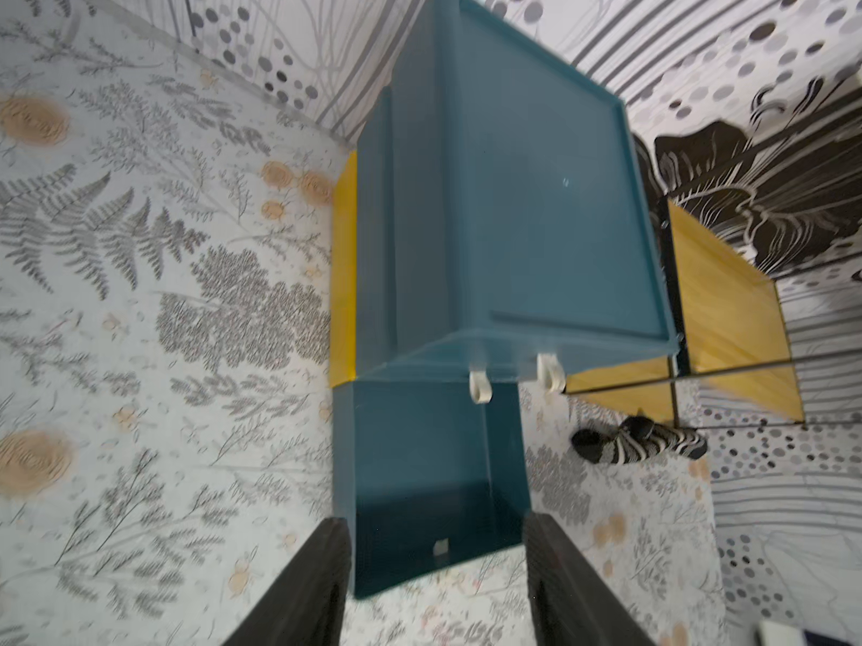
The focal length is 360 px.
[INFO] required lateral move for the yellow slab at <343, 205>: left
[INFO] the yellow slab at <343, 205> up/down from approach axis (gripper frame) (meters; count down as positive): -0.026
[INFO] distance from camera to the yellow slab at <343, 205> (meters): 0.355
